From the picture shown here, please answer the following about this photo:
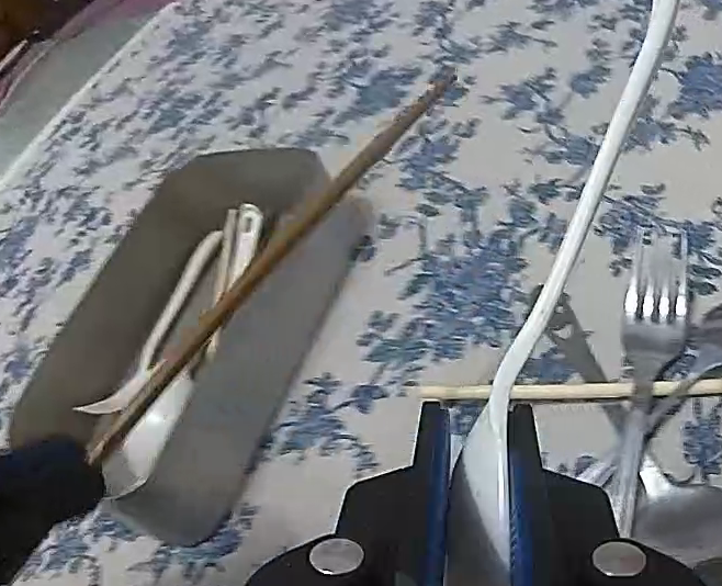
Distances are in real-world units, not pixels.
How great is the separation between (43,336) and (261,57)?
0.32 metres

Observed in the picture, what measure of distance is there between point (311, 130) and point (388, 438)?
26.5 centimetres

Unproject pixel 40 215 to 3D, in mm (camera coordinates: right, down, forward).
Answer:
(-309, -69, 591)

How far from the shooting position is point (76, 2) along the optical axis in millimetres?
1729

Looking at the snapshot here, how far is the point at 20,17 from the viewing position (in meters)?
1.69

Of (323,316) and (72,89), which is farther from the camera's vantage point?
(72,89)

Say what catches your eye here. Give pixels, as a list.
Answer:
- white spoon [590, 201]

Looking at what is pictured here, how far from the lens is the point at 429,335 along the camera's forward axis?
12.40 inches

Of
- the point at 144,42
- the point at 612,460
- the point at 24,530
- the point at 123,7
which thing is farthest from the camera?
the point at 123,7

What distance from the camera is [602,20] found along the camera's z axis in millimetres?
432

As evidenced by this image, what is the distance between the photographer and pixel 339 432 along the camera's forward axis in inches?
11.84

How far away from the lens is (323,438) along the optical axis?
0.995ft

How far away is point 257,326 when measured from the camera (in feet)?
1.01

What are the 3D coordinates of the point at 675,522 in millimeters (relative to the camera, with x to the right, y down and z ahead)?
(107, 83, 209)

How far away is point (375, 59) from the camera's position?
0.51 m

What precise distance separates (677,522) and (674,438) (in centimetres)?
3.7

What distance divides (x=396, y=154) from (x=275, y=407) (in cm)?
18.2

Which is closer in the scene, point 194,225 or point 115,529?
point 115,529
